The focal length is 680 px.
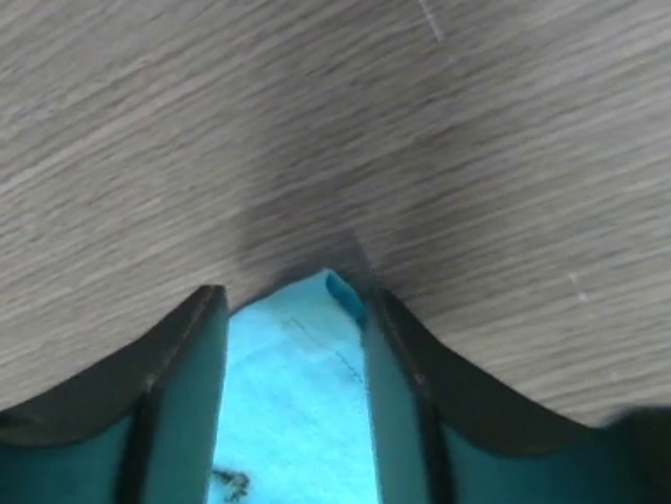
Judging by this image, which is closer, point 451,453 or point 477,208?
point 451,453

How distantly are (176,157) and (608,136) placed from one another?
3.52 inches

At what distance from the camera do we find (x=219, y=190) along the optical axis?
15.0 cm

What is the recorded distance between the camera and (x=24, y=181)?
0.532ft

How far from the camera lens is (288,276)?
15.6cm

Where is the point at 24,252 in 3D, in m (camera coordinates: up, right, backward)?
(0.000, -0.081, -0.172)

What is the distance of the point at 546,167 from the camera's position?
0.433 ft

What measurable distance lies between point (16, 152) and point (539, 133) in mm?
120

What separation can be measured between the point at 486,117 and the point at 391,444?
65 mm

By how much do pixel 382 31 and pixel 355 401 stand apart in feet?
0.283

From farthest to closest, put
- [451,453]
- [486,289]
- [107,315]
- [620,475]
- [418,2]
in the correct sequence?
[107,315], [486,289], [418,2], [451,453], [620,475]

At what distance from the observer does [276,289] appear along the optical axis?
158 millimetres

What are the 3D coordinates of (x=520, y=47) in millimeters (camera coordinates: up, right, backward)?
(38, 34, -123)

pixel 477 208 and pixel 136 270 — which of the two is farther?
pixel 136 270

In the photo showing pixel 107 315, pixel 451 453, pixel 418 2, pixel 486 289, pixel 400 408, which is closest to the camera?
pixel 451 453

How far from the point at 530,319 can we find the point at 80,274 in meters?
0.110

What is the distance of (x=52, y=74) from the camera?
14.8 cm

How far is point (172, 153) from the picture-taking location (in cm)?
14.9

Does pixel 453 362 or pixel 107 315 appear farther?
pixel 107 315

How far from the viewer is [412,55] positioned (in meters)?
0.129

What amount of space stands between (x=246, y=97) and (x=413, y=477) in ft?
0.285

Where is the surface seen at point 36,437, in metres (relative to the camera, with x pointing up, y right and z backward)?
(-0.018, -0.029, -0.064)

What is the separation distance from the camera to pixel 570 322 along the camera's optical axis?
14.4 cm
